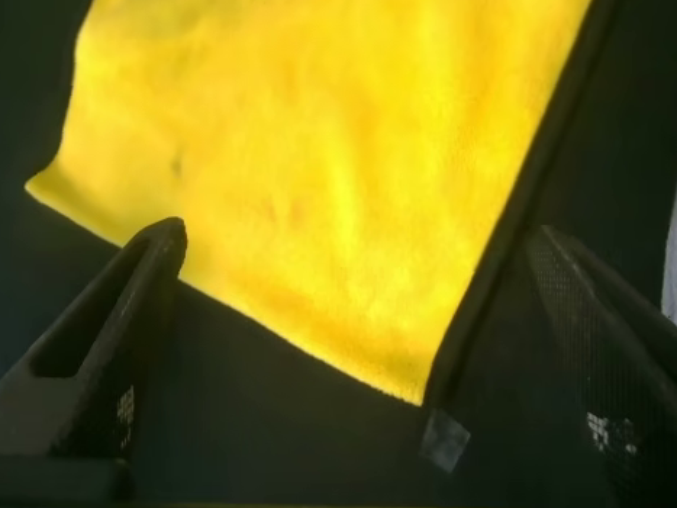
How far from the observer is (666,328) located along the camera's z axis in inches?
3.48

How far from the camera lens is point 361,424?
0.800 ft

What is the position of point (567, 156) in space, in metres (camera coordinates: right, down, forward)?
(0.098, -0.042, 0.205)

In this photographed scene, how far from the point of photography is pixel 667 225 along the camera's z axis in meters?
0.192

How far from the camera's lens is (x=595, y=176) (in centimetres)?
20.2

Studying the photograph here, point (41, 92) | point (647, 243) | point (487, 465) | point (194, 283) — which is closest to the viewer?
point (647, 243)

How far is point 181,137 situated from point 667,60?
237 mm

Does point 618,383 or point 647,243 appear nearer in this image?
point 618,383

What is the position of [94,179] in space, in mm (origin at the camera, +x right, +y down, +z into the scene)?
(-159, -49, 300)

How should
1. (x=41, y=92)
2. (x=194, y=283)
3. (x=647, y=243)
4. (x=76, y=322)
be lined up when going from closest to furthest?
(x=76, y=322)
(x=647, y=243)
(x=194, y=283)
(x=41, y=92)

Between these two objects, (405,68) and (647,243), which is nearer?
(647,243)

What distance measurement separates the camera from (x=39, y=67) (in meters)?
0.328

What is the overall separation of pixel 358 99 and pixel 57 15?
0.795ft

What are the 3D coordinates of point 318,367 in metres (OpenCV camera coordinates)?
(-0.011, 0.061, 0.253)

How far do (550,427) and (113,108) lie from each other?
11.97 inches

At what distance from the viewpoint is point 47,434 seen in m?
0.065

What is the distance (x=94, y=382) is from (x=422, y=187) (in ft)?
0.576

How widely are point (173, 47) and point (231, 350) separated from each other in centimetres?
18.2

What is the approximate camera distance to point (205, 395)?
0.281 m

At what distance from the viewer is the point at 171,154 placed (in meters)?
0.277

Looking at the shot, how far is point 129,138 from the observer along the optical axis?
289 millimetres

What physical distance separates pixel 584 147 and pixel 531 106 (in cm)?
2.8
